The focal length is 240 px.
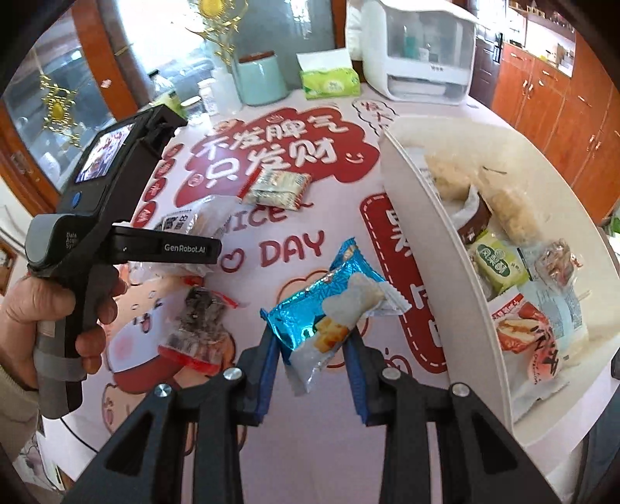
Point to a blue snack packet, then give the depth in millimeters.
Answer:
(329, 306), 109 millimeters

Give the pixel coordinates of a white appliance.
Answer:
[419,50]

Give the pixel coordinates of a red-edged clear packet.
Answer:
[198,330]

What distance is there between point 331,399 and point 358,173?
266 mm

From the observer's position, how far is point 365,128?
0.357 m

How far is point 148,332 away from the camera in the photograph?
21.2 cm

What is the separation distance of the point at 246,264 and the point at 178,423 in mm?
194

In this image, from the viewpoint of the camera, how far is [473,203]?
0.209 metres

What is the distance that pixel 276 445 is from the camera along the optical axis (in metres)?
0.150

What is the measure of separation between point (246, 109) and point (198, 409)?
1.992ft

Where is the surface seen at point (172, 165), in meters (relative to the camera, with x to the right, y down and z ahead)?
(-0.275, -0.201, 0.382)

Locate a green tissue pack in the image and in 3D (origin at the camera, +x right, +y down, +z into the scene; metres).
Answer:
(329, 81), at (0.043, -0.413, 0.410)

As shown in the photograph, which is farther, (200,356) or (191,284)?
(191,284)

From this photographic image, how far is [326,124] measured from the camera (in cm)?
37.6

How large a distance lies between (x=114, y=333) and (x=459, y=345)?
0.363 m

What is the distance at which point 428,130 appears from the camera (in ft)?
0.732

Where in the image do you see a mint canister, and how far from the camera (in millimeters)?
(260, 78), 402 millimeters

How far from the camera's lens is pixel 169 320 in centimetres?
21.7

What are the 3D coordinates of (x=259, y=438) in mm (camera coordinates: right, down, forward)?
(-42, 142, 154)

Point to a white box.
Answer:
(438, 233)

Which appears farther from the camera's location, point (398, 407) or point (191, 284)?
point (191, 284)

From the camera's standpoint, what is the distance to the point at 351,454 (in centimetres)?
14.1

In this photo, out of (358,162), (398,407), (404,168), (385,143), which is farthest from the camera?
(358,162)
